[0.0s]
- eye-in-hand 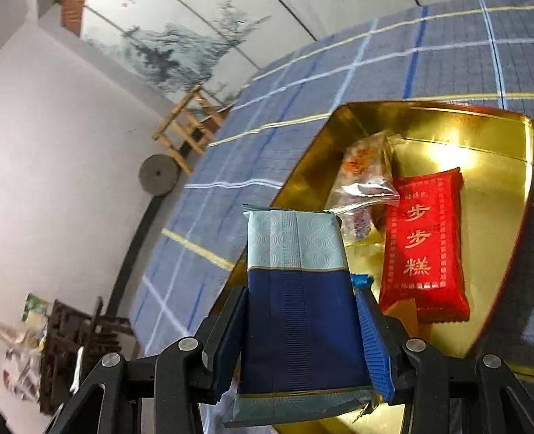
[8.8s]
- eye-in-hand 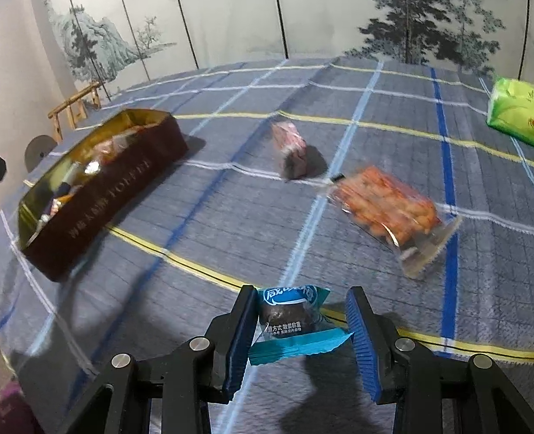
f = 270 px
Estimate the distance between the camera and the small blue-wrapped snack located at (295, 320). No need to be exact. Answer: Seen from the camera, the small blue-wrapped snack located at (295, 320) lies at a depth of 103 millimeters.
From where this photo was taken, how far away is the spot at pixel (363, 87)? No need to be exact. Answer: The range from the camera to the spot at pixel (363, 87) is 355 millimeters.
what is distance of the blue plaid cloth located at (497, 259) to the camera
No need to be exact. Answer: The blue plaid cloth located at (497, 259) is at a depth of 134 millimeters.
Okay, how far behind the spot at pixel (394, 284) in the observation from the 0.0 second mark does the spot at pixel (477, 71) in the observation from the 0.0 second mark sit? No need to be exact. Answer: The camera's distance to the spot at pixel (477, 71) in the observation from the 0.0 second mark is greater than its distance to the spot at pixel (394, 284) in the observation from the 0.0 second mark by 29 millimeters.
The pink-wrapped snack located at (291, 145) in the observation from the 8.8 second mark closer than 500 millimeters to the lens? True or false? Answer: True.
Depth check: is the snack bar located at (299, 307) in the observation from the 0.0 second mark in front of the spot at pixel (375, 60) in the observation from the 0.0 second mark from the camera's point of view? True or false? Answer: True.
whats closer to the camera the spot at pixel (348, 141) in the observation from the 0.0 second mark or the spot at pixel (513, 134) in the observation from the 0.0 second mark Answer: Weighing the spot at pixel (348, 141) in the observation from the 0.0 second mark against the spot at pixel (513, 134) in the observation from the 0.0 second mark for camera distance, the nearer is the spot at pixel (513, 134) in the observation from the 0.0 second mark.
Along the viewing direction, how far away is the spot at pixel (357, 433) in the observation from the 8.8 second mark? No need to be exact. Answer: The camera is separated from the spot at pixel (357, 433) in the observation from the 8.8 second mark by 96 millimeters.
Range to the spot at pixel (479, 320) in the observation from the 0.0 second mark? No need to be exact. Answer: The camera sees the spot at pixel (479, 320) in the observation from the 0.0 second mark at a depth of 111 millimeters.
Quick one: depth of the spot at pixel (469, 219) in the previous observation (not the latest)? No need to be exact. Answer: The distance between the lens and the spot at pixel (469, 219) in the previous observation (not the latest) is 142 millimeters.
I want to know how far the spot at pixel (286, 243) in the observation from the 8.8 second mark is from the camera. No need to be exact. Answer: The depth at the spot at pixel (286, 243) in the observation from the 8.8 second mark is 189 millimeters.
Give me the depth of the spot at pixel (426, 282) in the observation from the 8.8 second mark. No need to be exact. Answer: Looking through the camera, the spot at pixel (426, 282) in the observation from the 8.8 second mark is about 142 millimeters away.
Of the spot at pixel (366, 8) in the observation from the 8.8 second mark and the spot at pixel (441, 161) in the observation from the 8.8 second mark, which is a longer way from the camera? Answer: Seen from the camera, of the spot at pixel (366, 8) in the observation from the 8.8 second mark and the spot at pixel (441, 161) in the observation from the 8.8 second mark the further one is the spot at pixel (366, 8) in the observation from the 8.8 second mark.
